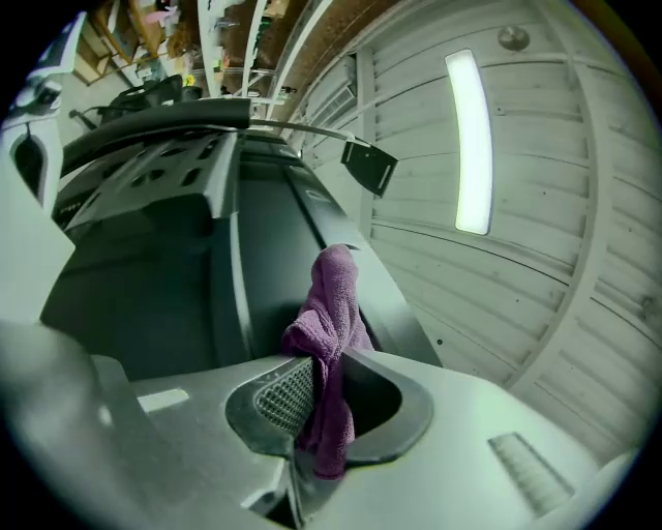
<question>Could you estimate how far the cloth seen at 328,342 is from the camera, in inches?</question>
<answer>approx. 3.6in</answer>
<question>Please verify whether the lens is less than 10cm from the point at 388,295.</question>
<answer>no</answer>
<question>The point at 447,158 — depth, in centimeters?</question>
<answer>approx. 96.2cm</answer>
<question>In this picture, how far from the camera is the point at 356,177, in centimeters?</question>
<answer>approx. 47.1cm</answer>
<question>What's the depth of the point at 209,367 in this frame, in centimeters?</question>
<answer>approx. 8.4cm</answer>
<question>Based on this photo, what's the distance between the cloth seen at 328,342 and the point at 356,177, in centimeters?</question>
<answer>approx. 51.7cm</answer>
